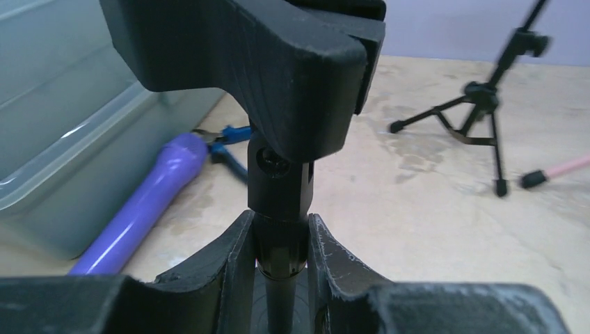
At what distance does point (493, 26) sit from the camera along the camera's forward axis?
573mm

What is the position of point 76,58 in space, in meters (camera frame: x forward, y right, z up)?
(0.225, -0.169, 0.083)

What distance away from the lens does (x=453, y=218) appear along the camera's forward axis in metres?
0.343

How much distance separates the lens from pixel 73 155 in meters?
0.226

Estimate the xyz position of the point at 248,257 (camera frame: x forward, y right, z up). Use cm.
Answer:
(10.3, -1.7, -3.1)

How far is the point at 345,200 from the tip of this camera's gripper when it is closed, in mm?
211

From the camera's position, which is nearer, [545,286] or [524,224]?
[545,286]

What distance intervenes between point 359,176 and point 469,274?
0.514 feet

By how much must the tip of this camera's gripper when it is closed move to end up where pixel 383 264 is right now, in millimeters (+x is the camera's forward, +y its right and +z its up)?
(151, 92, -71)

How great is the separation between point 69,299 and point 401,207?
0.350m

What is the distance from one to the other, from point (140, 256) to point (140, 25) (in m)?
0.269

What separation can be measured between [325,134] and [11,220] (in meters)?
0.250

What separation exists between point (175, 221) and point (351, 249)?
0.187m

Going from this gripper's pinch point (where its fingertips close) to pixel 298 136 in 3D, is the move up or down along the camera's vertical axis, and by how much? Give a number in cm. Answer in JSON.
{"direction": "up", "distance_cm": 3.1}

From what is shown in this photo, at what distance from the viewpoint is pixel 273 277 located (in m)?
0.137

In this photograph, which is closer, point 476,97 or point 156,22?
point 156,22

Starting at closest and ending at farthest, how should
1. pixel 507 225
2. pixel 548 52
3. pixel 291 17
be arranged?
1. pixel 291 17
2. pixel 507 225
3. pixel 548 52

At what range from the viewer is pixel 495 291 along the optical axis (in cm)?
3.2

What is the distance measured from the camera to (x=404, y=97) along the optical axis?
0.504 meters

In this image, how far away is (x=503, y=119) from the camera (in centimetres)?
48.0

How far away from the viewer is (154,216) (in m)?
0.296

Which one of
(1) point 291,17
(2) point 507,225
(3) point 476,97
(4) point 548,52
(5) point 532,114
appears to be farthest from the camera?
(4) point 548,52

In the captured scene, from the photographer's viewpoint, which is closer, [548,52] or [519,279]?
[519,279]

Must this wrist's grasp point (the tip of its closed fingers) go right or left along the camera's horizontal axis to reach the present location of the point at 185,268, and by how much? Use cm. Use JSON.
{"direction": "left", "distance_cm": 2.3}

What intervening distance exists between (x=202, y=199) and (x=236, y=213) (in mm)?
45

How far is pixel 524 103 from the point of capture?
20.40 inches

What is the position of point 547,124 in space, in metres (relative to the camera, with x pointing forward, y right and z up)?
(0.480, 0.403, 0.071)
